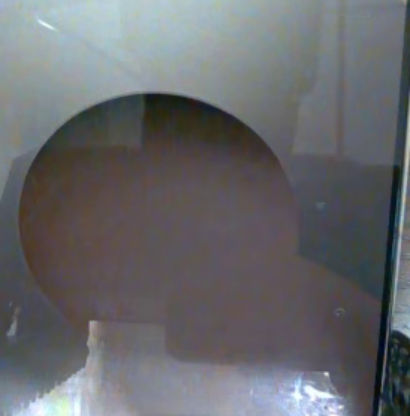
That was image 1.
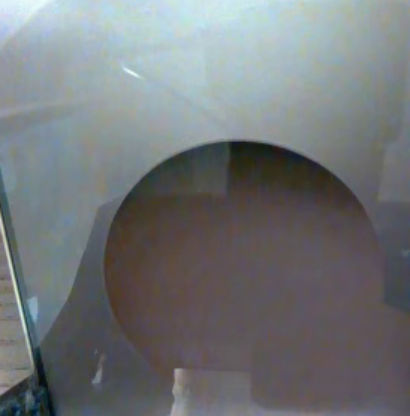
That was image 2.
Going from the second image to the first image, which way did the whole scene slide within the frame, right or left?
left
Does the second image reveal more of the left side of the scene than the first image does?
yes
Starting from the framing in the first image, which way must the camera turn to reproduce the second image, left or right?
left
